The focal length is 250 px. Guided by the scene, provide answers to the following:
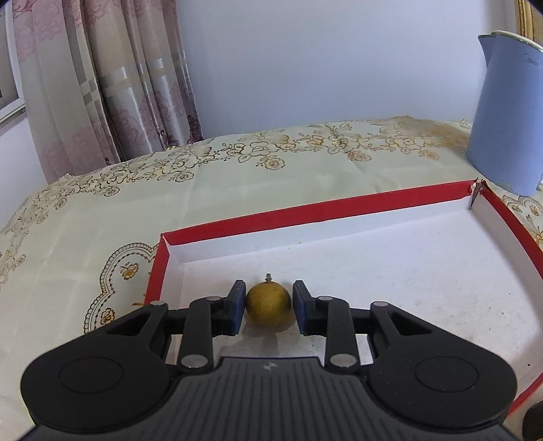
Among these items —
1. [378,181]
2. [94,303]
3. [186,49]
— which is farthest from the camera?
[186,49]

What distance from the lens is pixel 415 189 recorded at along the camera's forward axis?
201 mm

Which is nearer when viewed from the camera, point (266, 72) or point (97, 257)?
point (97, 257)

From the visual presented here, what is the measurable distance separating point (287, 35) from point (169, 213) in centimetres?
84.8

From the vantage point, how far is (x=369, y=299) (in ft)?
0.544

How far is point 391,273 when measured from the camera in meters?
0.177

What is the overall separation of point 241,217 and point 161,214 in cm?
12.2

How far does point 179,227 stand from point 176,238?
0.055 meters

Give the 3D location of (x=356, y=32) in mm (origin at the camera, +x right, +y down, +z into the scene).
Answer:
(303, -678, 658)

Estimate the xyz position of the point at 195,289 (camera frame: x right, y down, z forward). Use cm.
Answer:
(-5.8, 5.0, 18.9)

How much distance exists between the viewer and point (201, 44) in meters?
0.831

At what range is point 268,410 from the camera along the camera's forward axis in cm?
4.4

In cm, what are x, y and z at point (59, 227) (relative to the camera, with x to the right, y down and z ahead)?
(-30.8, 0.3, 27.8)

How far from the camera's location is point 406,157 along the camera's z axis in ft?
1.025

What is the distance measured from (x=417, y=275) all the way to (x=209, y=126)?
1.107 metres

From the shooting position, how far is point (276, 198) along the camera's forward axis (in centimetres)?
26.7

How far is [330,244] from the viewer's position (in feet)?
0.676

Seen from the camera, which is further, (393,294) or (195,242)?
(195,242)

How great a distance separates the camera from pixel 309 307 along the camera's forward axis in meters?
0.106

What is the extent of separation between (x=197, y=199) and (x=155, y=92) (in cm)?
71.5

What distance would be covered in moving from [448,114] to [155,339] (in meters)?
1.117

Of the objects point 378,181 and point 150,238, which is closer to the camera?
point 150,238

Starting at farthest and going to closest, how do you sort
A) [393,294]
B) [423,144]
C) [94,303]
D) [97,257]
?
[423,144]
[97,257]
[94,303]
[393,294]
